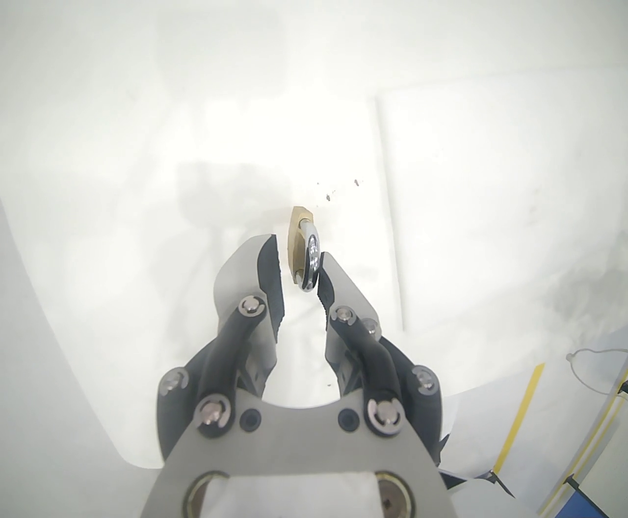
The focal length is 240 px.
* **camera-to-surface at column 146, row 320 distance:** 16 centimeters
* **depth order the surface at column 386, row 110 vs the bright chrome shackle at column 311, row 255 - farther:** The surface at column 386, row 110
* **farther object (the surface at column 561, row 220 | the surface at column 328, row 211):** The surface at column 561, row 220
* **the surface at column 470, row 249 farther than the surface at column 343, row 87 by:** 6 centimeters
* **depth to the surface at column 518, row 188:** 20 centimeters
* **line length the surface at column 518, row 188 to the surface at column 561, row 220:** 8 centimeters
* **the surface at column 386, row 110 ↔ the bright chrome shackle at column 311, row 255 distance:** 12 centimeters
